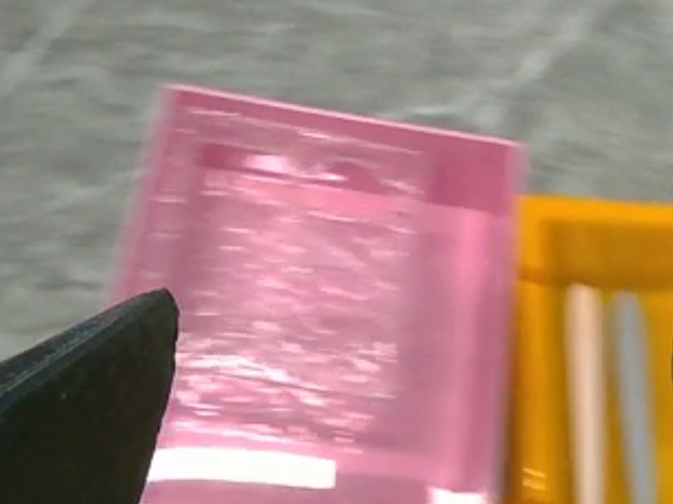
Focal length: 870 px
**Question:** What's the 3D distance the spot at <154, 165> to the spot at <61, 323>? [cm]
**Answer:** 9.3

**Question:** What's the depth of the spot at <143, 300> in this frame? [cm]
**Answer:** 14.5

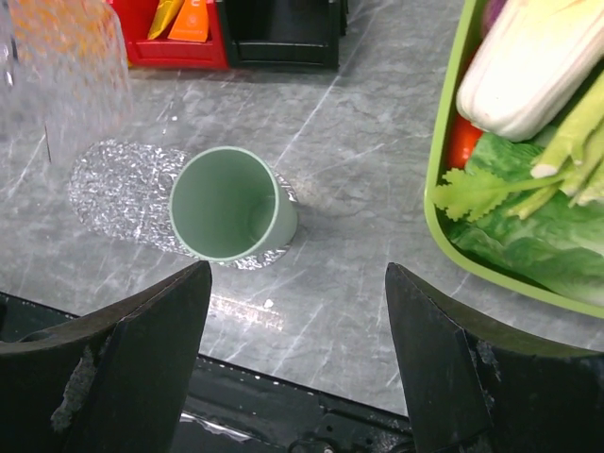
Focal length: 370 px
**Question:** What's the 3D distance the spot at <92, 92> to the spot at <35, 257>? [cm]
**Answer:** 30.5

**Question:** What's the depth of the spot at <204, 287> in this frame? [cm]
**Answer:** 13.9

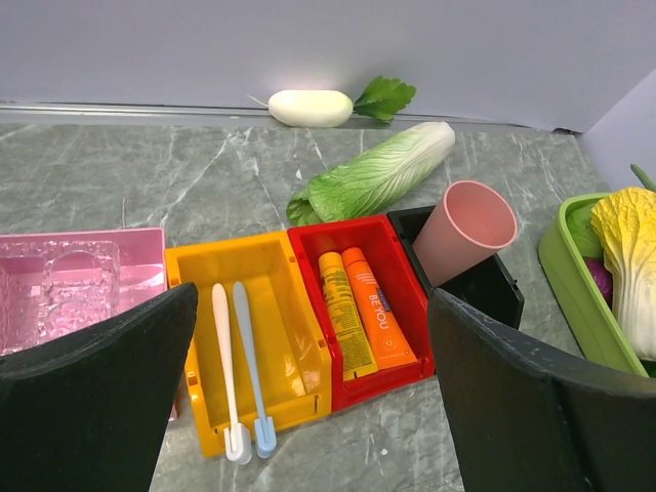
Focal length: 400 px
**Question:** What's the 3D distance the spot at <244, 459> to the spot at <265, 73>? [cm]
**Answer:** 48.3

**Question:** What's the depth of the spot at <546, 417> in this frame? [cm]
**Answer:** 6.7

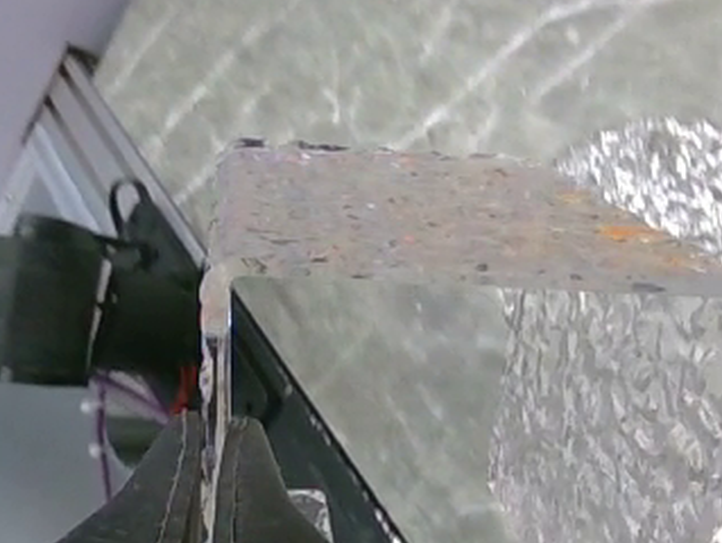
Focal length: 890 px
**Question:** What's the 3D distance the spot at <655, 179> to the spot at <173, 23>? [cm]
**Answer:** 38.0

**Question:** What's the depth of the spot at <173, 23> in this frame? [cm]
**Answer:** 62.1

